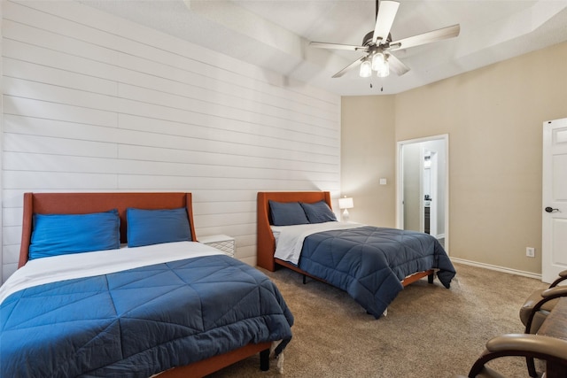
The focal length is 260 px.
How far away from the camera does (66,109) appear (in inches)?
102

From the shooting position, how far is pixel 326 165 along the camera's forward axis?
5.04 meters

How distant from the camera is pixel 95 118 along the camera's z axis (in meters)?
2.72

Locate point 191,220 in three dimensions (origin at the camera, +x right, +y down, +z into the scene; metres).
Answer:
(-1.10, 0.38, 3.09)

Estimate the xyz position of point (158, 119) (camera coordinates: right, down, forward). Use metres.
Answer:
(-1.53, -0.85, 3.13)

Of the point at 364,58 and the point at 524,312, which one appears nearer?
the point at 524,312

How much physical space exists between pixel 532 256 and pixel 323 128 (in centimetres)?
364

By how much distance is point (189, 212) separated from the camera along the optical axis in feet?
10.2

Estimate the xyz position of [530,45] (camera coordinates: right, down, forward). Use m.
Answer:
(3.23, -1.88, 3.37)

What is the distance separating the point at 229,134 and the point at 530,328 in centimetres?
359

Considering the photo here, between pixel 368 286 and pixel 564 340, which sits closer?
pixel 564 340

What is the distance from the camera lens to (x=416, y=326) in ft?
7.38

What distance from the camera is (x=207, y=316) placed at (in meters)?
1.42

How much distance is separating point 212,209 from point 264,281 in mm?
2042

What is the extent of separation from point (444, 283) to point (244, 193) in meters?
2.84

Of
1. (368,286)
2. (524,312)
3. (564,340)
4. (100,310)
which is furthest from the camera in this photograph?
(368,286)

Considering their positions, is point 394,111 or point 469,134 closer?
point 469,134

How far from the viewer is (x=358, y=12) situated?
3217 mm

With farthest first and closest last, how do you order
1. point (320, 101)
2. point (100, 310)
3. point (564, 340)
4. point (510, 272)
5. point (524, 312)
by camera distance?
1. point (320, 101)
2. point (510, 272)
3. point (524, 312)
4. point (100, 310)
5. point (564, 340)

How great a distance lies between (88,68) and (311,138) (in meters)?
3.31

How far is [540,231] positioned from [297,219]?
10.7 feet

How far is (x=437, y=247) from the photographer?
3018 mm

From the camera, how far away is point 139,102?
9.84 ft
